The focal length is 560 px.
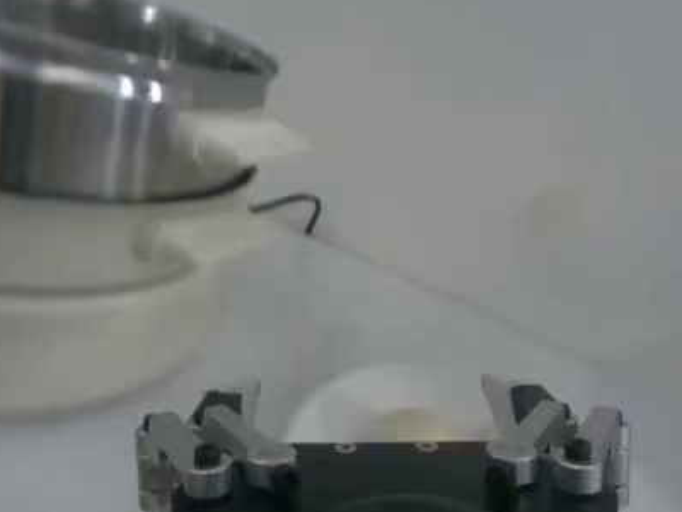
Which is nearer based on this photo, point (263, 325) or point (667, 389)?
point (263, 325)

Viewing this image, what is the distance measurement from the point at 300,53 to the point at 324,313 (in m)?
0.320

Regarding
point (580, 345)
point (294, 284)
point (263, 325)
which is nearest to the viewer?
point (263, 325)

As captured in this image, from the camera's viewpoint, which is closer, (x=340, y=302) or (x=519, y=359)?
(x=340, y=302)

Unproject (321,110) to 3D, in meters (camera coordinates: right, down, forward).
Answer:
(-0.023, -0.172, 0.668)

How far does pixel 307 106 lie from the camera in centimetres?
67.5

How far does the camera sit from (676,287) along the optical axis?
0.552 meters

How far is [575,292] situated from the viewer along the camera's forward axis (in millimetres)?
596

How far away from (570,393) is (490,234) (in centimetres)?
19.3

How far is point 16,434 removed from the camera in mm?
301

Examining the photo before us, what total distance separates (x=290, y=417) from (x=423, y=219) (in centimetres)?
31.9

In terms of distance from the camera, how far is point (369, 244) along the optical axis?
0.683 meters

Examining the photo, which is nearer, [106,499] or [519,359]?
[106,499]

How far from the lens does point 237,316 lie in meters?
0.464

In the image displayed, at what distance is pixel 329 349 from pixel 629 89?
374 millimetres

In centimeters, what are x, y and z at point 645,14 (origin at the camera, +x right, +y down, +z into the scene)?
(27.9, -22.1, 51.0)

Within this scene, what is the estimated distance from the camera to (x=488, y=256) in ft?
2.056

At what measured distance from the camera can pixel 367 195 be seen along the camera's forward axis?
0.671 m

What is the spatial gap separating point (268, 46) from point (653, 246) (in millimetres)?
481

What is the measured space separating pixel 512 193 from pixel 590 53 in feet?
0.503

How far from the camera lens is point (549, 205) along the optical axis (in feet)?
1.921

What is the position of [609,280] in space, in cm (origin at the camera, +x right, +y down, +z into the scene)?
(27.9, 2.6, 57.7)

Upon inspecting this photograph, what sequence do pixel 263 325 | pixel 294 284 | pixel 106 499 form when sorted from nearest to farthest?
pixel 106 499 → pixel 263 325 → pixel 294 284
